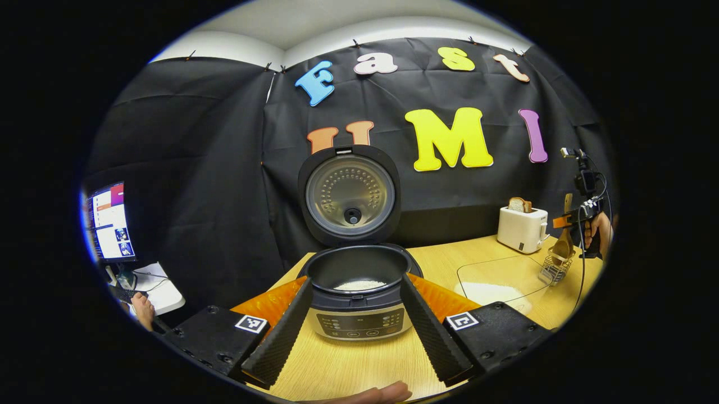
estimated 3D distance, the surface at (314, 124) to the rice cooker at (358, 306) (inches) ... 33.1
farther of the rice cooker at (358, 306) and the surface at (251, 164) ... surface at (251, 164)
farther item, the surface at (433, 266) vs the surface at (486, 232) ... surface at (486, 232)
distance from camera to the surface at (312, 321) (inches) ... 8.1
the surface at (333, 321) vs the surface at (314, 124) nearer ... surface at (333, 321)
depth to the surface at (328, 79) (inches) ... 27.8
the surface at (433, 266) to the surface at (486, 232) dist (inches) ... 14.1
